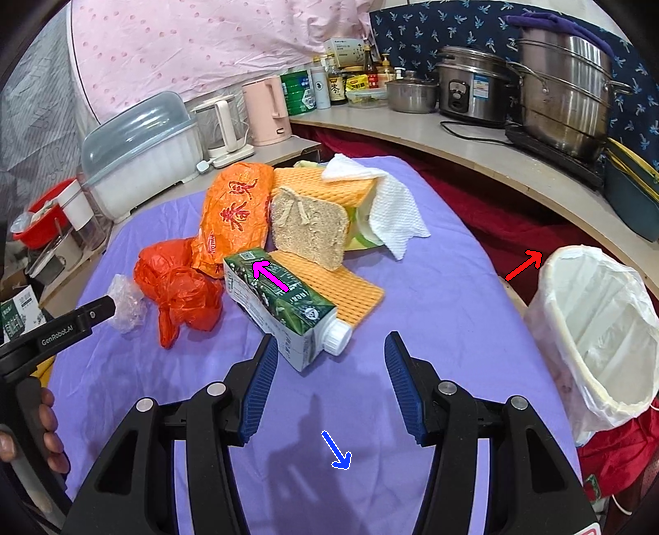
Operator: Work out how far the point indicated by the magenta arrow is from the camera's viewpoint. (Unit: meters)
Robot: 0.229
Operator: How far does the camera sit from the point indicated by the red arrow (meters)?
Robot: 0.390
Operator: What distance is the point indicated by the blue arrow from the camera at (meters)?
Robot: 0.147
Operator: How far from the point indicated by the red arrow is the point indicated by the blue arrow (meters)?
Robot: 0.512
